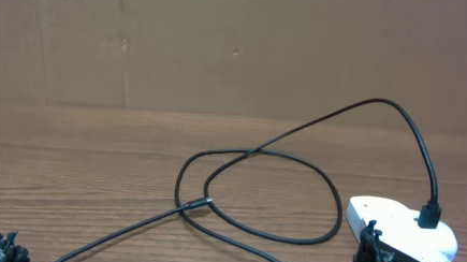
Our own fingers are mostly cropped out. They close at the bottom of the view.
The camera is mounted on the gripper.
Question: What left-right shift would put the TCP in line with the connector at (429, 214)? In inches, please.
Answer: 7.8 inches to the right

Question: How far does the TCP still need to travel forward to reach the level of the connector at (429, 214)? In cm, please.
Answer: 15.8 centimeters

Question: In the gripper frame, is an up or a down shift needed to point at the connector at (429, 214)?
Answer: down

